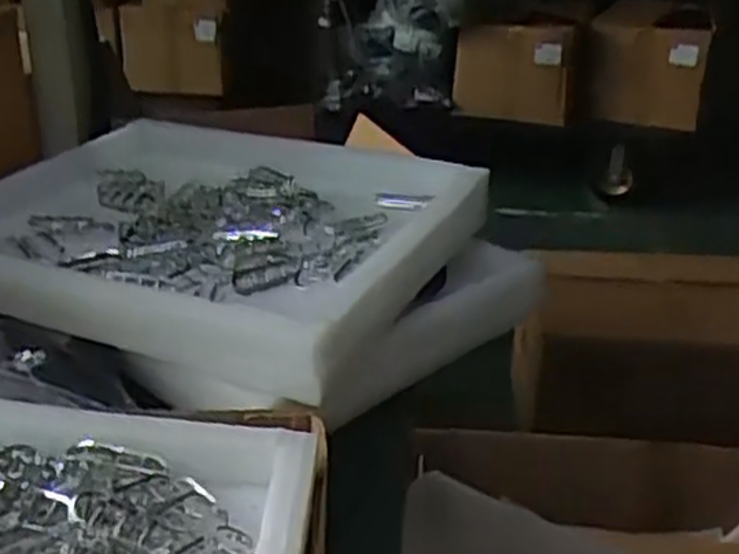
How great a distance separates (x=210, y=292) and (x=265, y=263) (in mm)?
43

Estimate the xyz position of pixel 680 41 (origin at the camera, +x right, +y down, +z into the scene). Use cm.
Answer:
(76.6, -57.9, 227.3)

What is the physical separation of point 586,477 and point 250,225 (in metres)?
0.676

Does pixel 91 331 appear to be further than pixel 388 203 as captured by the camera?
No

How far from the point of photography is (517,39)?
7.447 ft

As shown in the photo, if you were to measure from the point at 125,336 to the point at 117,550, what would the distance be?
194 millimetres

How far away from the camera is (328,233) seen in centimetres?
64.7

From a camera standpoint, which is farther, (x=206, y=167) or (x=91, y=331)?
(x=206, y=167)

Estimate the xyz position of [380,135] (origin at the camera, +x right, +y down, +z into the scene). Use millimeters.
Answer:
(18, -241, 1545)

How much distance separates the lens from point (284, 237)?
63.3 cm

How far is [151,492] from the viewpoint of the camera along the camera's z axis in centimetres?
43.8

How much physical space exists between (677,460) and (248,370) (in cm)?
78.3

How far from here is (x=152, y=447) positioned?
1.518ft

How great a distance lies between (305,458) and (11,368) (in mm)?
232

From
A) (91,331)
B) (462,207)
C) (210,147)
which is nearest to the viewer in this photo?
(91,331)

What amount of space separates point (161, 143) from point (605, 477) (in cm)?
69.9

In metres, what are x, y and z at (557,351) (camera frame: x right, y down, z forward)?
(0.302, 0.120, 1.477)

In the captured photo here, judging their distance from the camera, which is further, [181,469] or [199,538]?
[181,469]

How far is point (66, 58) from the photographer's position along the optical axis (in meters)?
0.832

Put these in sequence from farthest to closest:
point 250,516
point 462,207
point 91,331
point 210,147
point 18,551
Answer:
point 210,147 → point 462,207 → point 91,331 → point 250,516 → point 18,551

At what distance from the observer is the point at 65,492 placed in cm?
42.7

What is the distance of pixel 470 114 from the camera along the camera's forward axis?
2860mm

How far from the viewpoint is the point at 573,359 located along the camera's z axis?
1485 mm
